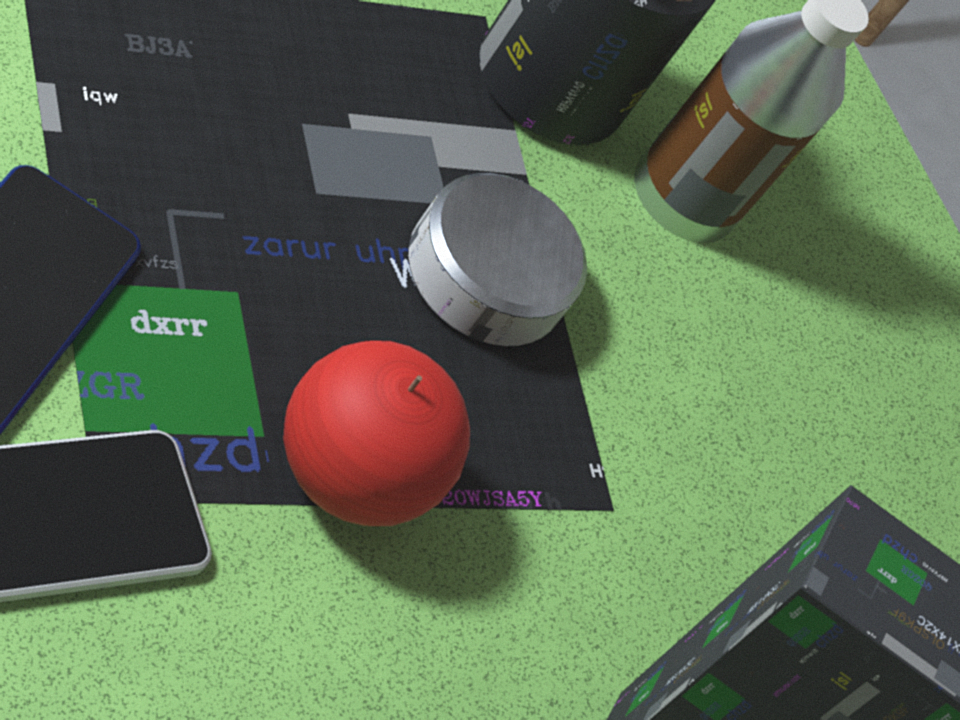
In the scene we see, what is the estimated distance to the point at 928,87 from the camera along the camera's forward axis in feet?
9.493

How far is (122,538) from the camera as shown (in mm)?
1000

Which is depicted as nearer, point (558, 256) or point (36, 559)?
point (36, 559)

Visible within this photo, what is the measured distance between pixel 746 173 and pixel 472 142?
14.3 cm

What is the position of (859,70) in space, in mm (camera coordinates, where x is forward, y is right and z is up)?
(1389, 224, 171)

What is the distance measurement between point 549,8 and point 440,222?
0.438 ft

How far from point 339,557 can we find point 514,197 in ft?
0.716

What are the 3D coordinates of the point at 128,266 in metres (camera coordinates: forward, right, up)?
(1.079, -0.161, 0.043)

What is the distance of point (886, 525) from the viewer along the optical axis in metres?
0.923

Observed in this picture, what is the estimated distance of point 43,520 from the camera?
3.244ft

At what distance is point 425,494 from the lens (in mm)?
1025

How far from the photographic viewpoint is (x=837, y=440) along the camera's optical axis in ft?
4.004

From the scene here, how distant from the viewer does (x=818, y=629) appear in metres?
0.899

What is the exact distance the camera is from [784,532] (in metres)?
1.171

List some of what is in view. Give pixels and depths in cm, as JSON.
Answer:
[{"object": "can", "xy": [497, 259], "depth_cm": 113.8}]

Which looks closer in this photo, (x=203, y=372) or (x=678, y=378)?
(x=203, y=372)

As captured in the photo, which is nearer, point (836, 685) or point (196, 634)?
point (836, 685)

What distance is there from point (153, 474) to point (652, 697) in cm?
23.6
